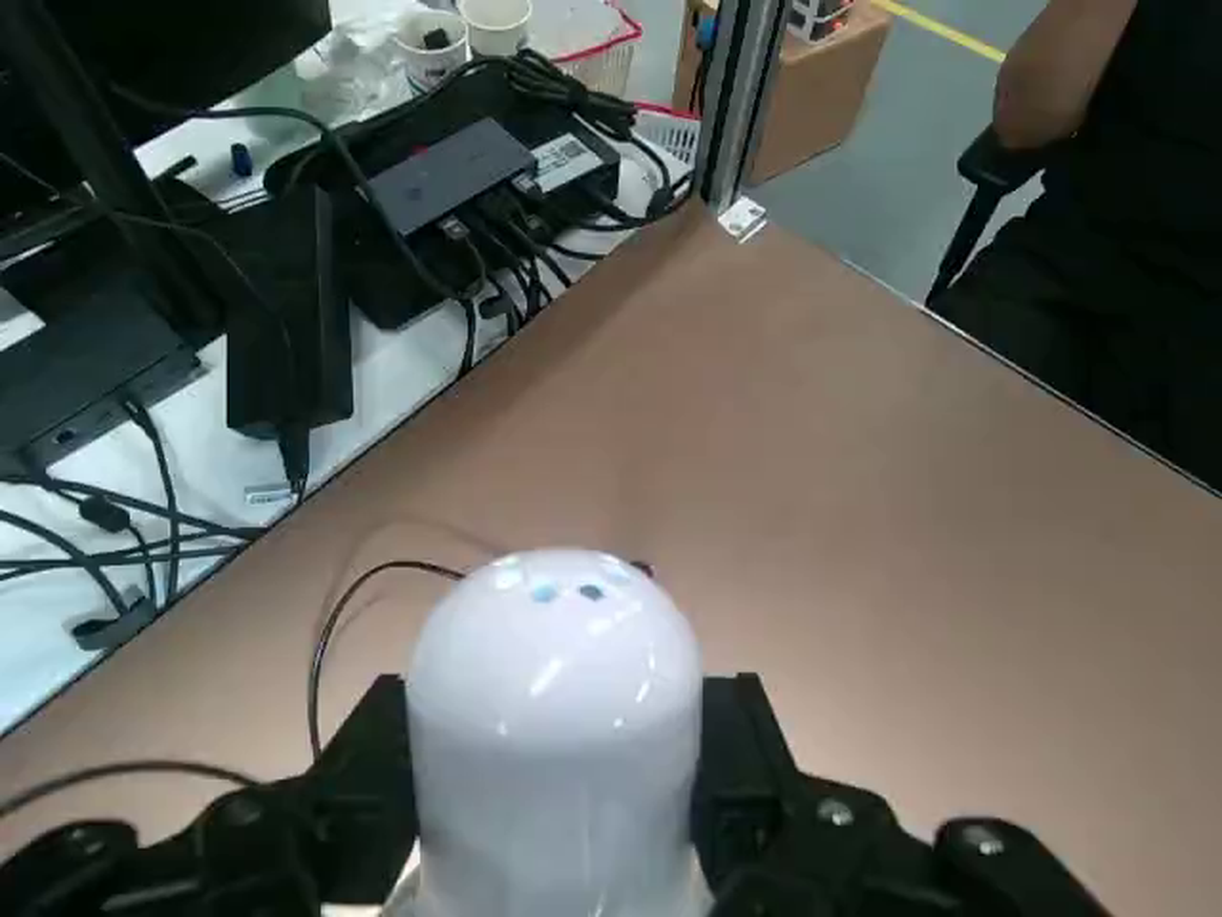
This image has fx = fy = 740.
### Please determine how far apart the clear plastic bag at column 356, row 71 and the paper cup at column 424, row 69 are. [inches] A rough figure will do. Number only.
3

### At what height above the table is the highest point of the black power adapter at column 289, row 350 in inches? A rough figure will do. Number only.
3

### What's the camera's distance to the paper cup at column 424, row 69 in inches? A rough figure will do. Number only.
28

